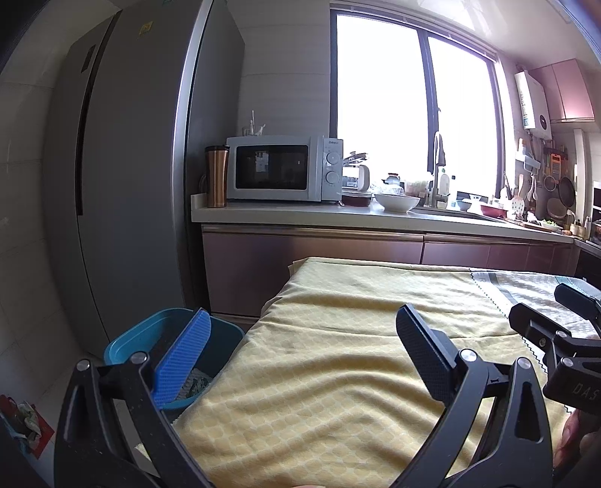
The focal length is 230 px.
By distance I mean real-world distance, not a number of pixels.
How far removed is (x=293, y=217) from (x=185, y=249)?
0.350 metres

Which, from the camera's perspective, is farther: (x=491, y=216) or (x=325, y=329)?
(x=491, y=216)

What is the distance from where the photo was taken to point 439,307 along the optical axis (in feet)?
0.985

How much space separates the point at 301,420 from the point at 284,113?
1.250m

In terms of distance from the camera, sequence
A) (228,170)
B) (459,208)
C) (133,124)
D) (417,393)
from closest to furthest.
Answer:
(417,393) < (133,124) < (228,170) < (459,208)

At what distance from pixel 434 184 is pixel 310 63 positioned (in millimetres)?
964

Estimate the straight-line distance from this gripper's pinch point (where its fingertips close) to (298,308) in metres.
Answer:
0.184

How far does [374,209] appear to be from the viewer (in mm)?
780

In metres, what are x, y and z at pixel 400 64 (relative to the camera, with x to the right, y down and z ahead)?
(0.637, -1.172, 1.080)

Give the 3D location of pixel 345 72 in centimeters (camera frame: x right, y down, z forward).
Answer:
(26.0, -104.6, 111.9)

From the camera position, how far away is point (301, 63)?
1000mm

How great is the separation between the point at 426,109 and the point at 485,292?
4.392ft

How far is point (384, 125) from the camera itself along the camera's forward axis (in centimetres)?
120.4

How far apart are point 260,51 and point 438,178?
124.2cm

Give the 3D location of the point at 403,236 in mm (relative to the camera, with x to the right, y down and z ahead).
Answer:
(313, -20, 672)

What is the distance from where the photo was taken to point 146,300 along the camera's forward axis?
64.3cm

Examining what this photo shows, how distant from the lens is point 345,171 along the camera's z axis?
44.15 inches

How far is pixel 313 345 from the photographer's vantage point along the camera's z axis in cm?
23.6

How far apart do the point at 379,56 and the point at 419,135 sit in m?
0.596

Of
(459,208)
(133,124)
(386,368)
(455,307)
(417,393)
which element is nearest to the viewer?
(417,393)

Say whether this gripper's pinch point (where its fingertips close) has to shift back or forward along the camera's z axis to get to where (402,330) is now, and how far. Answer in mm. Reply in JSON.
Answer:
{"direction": "back", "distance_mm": 30}

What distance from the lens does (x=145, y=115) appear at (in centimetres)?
49.0

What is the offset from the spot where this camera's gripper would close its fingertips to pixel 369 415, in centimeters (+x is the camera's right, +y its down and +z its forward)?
(5.4, 10.6, 1.3)

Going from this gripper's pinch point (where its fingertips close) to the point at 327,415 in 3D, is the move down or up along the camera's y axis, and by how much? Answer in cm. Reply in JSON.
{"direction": "down", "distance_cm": 10.3}

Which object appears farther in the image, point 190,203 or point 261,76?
point 261,76

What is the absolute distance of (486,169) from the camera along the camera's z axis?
124.9 centimetres
